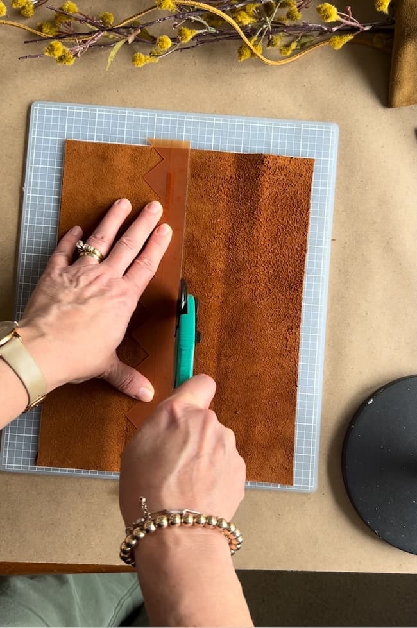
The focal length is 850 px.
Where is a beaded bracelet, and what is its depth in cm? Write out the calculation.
Pixel: (174, 521)
Opposite edges: (126, 532), (234, 524)
Size in pixels = √((234 - 126)² + (532 - 524)²) = 108 px
Actual size ≈ 6.7 cm
Depth = focal length · actual size / size in pixels = 850 · 6.7 / 108 = 52.7 cm
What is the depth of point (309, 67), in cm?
75.3
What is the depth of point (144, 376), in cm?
73.1
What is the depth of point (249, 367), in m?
0.735
